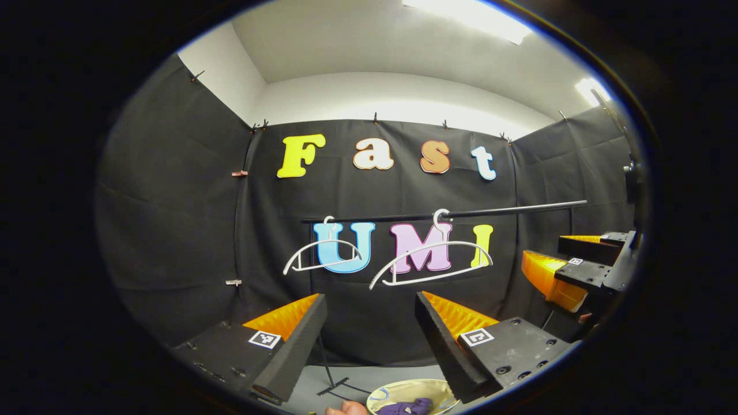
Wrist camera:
distance from camera to the dark rail at (461, 214)?
(A) 41.4 centimeters
(B) 60.2 centimeters
Answer: (A)
At what distance from the camera does pixel (439, 138) appear?
(A) 329.0 centimeters
(B) 64.2 centimeters
(C) 110.7 centimeters
(D) 190.8 centimeters
Answer: (C)
Pixel (402, 90) is it farther from camera than pixel (396, 252)?
(A) Yes
(B) No
Answer: (A)
Less than 80 centimeters from the camera: is that where pixel (300, 127) is?
(A) No
(B) Yes
Answer: (A)
What is the Euclidean distance between pixel (303, 163) and the dark rail at (461, 214)?
(A) 55.0 centimeters
(B) 92.0 centimeters
Answer: (B)
Pixel (396, 252) to pixel (402, 90), how far?
(A) 177.7 centimeters
(B) 81.1 centimeters
(C) 389.6 centimeters
Answer: (A)
How far back from the lens is pixel (303, 163)?
(A) 55.0 centimeters
(B) 101.1 centimeters
Answer: (B)
